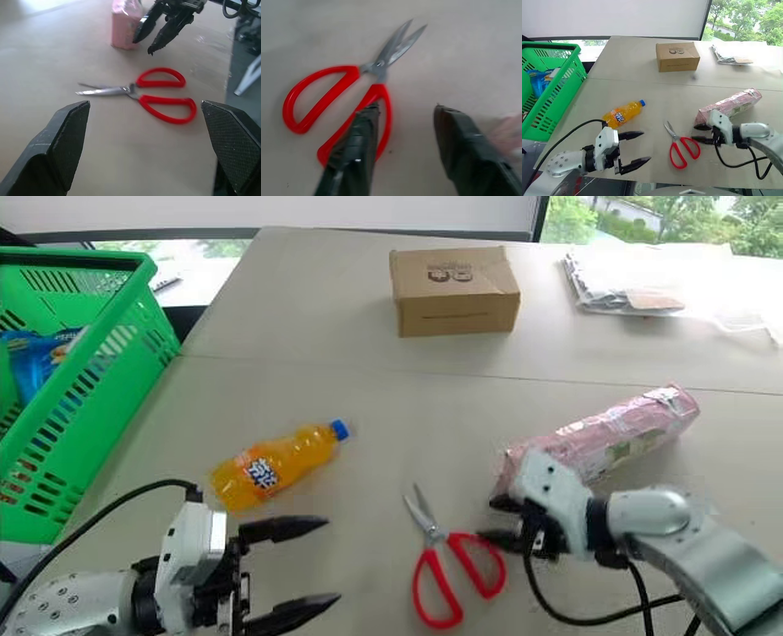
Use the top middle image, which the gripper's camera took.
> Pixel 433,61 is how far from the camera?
14.9 cm.
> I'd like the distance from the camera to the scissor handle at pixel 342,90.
14.6 cm.
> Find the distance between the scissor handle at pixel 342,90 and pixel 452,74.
9.9 cm.
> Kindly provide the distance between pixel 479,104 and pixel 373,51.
10.8 cm.
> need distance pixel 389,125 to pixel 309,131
6.9 cm.
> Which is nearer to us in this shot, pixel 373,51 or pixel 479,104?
Pixel 479,104.
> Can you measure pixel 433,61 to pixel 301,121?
12.9 cm.
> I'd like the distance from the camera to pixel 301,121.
13.6 cm.
